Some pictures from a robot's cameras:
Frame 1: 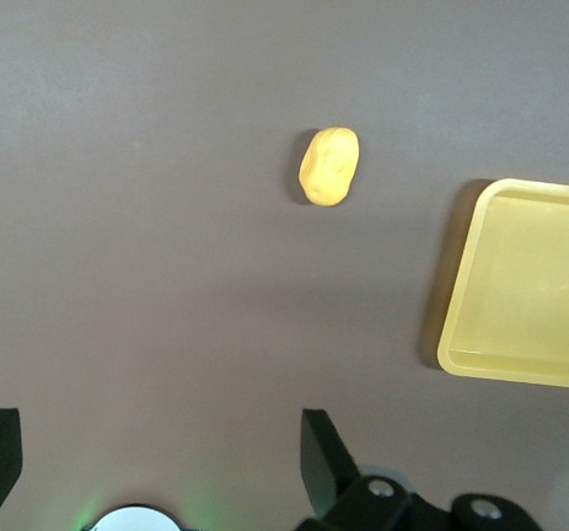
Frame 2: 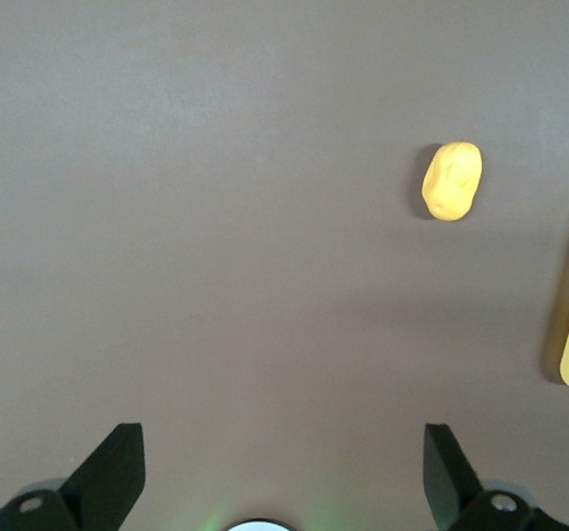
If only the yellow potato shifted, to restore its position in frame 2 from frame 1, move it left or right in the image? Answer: right
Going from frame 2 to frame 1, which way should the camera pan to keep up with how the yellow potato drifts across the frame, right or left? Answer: left
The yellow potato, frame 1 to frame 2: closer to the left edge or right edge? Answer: right edge
